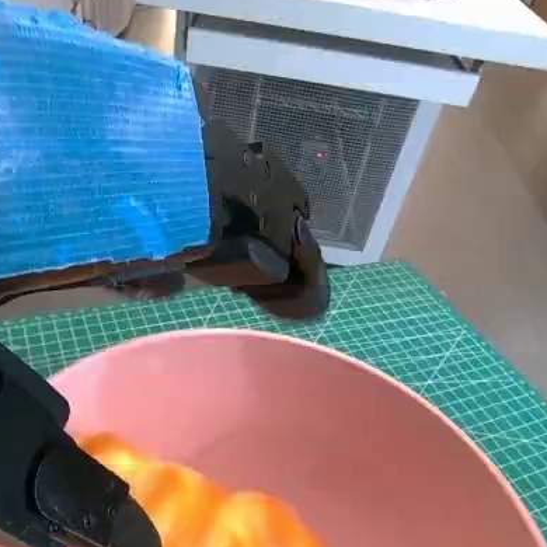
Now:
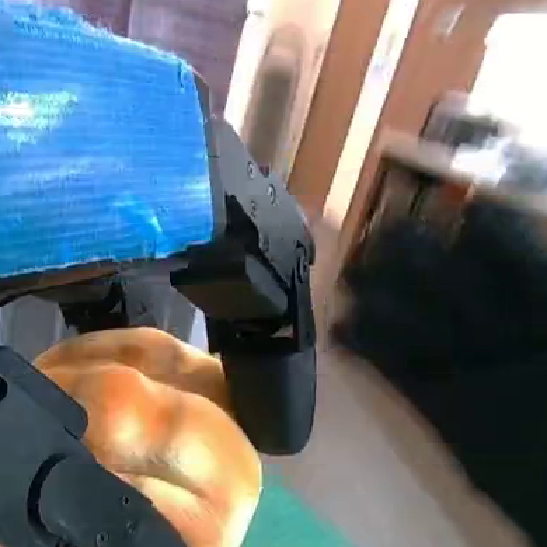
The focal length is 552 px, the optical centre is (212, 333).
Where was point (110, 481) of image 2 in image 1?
on the gripper
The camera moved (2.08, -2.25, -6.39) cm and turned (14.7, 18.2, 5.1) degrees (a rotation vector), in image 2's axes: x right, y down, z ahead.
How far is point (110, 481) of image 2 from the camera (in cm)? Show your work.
In image 1: it moves with the camera, so can't triangulate
Depth ≈ 9.5 cm
